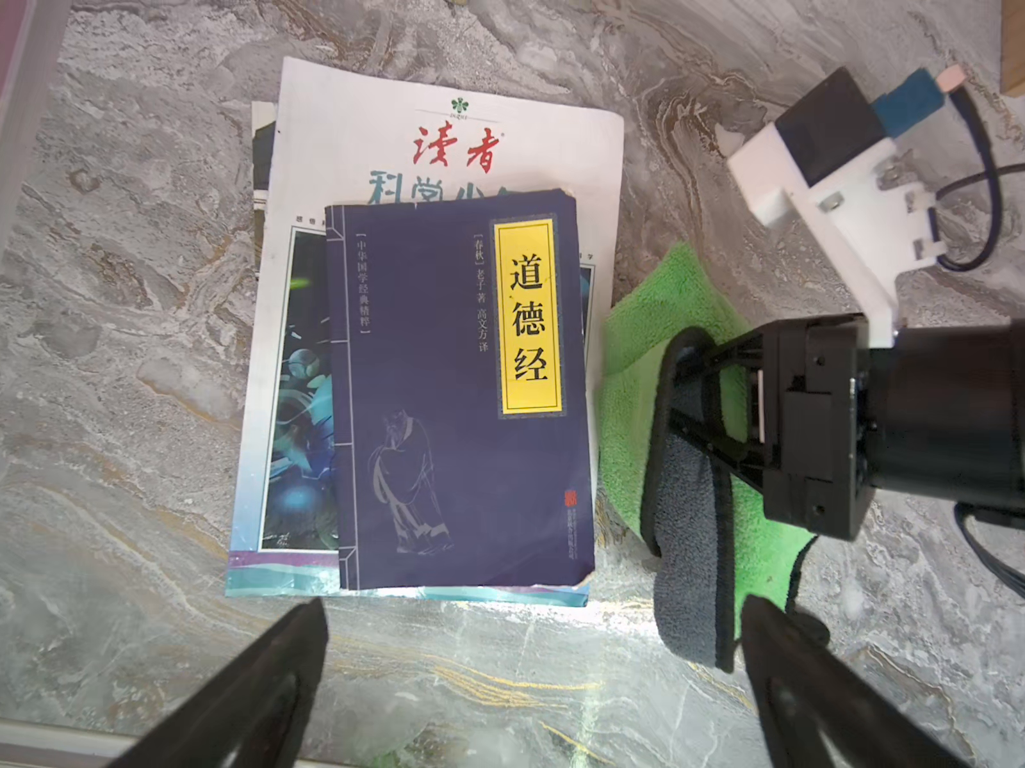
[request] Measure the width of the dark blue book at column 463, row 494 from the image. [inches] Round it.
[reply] Roughly 5 inches
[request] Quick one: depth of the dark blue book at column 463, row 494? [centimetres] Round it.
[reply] Roughly 22 centimetres
